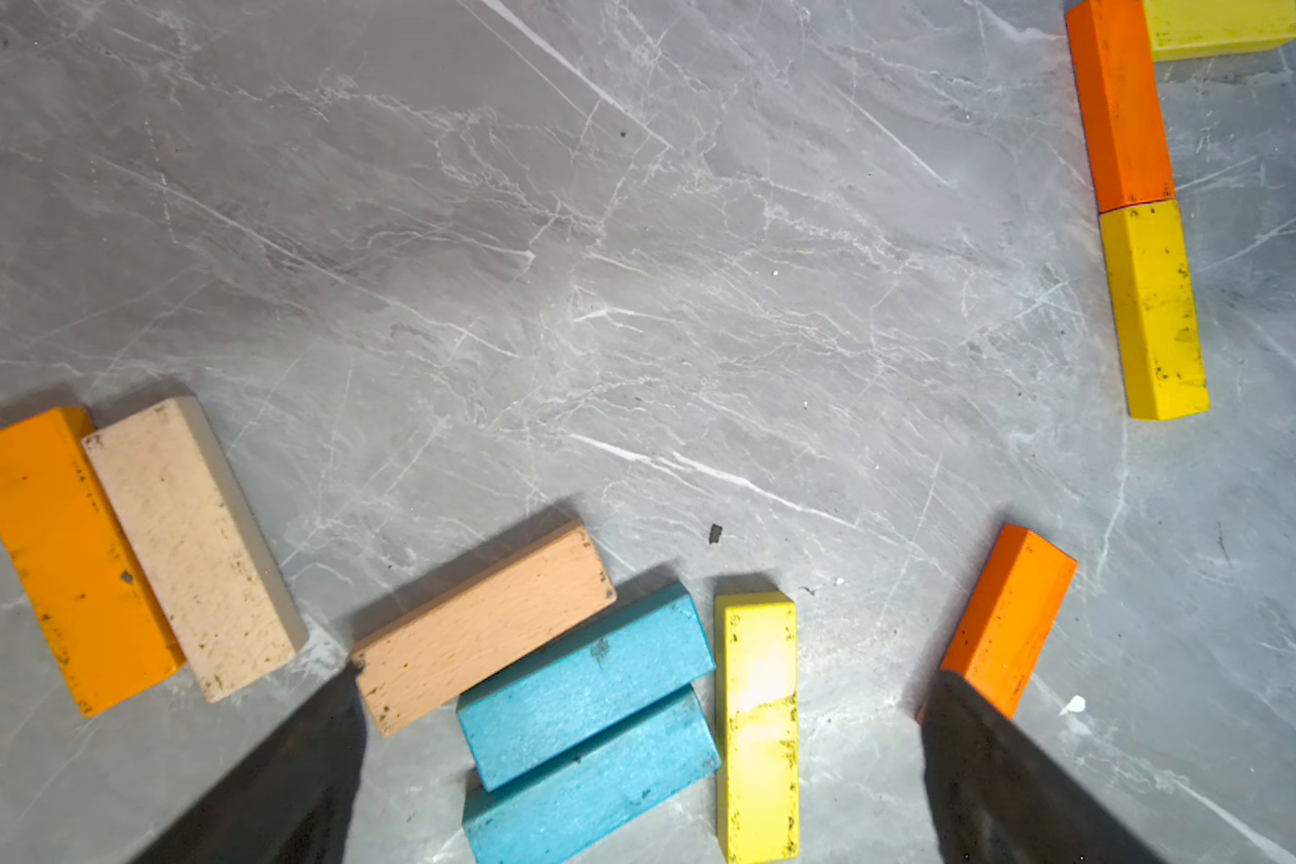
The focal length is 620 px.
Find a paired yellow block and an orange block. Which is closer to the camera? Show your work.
Paired yellow block: at (757, 617), depth ≈ 23.3 cm
Orange block: at (88, 591), depth ≈ 19.1 cm
Compare the depths: 19.1 < 23.3
Closer: orange block
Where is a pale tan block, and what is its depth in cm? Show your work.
Pixel: (167, 479)
Endpoints: (136, 414), (262, 675)
Size in pixels = √((262 - 136)² + (675 - 414)²) = 290 px
Physical size ≈ 8.8 cm
Depth = focal length · physical size / size in pixels = 620 · 8.8 / 290 = 18.8 cm
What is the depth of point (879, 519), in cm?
26.1
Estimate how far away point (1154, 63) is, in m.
0.298
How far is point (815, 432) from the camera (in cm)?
25.6
